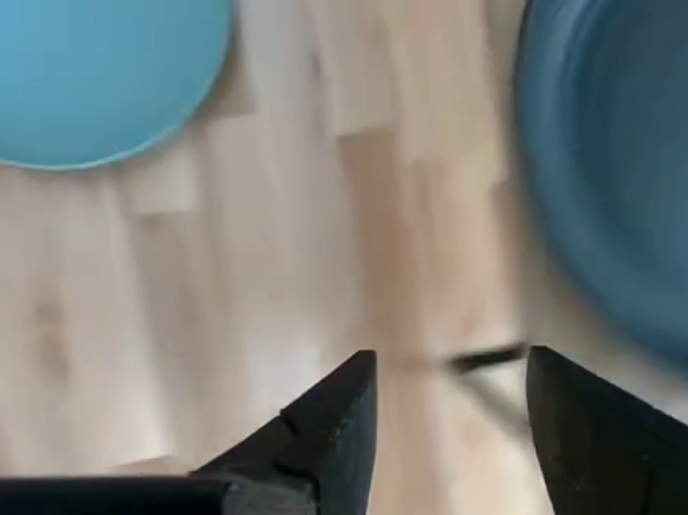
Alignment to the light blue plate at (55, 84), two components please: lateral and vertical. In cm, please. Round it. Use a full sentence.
The alignment correction needed for the light blue plate at (55, 84) in the tool frame is 21 cm left and 6 cm up.
